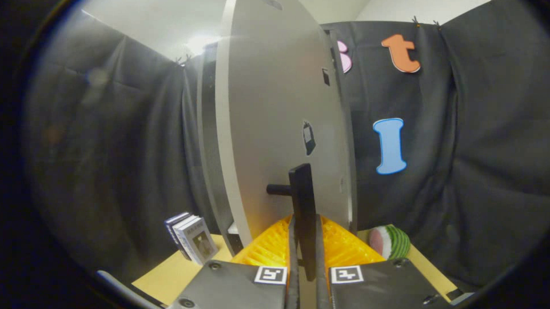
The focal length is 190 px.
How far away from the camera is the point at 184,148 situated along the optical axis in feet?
3.124

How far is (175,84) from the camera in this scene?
0.919 meters

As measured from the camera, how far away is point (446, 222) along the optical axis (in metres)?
0.669

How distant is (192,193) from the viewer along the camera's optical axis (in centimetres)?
96.3

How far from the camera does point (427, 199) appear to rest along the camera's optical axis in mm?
698

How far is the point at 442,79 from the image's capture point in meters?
0.546

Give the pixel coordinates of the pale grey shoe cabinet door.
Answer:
(276, 117)

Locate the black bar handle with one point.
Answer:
(303, 208)

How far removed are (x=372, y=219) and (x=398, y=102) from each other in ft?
2.232

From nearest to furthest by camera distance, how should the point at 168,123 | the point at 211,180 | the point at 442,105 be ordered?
the point at 211,180 → the point at 442,105 → the point at 168,123

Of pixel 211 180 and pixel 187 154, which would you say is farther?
pixel 187 154

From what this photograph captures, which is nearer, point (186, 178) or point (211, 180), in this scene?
point (211, 180)

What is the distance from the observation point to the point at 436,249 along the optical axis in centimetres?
71.7

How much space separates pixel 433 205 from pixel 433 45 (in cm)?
98.6

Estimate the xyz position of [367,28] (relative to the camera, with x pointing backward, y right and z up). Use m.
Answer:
(-0.642, 0.427, 0.726)

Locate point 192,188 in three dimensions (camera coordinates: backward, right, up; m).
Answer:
(-0.957, -0.460, -0.220)

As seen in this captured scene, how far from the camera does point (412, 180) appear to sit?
2.334 ft

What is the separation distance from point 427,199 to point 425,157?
27.0 centimetres

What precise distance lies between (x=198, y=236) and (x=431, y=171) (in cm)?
111.9
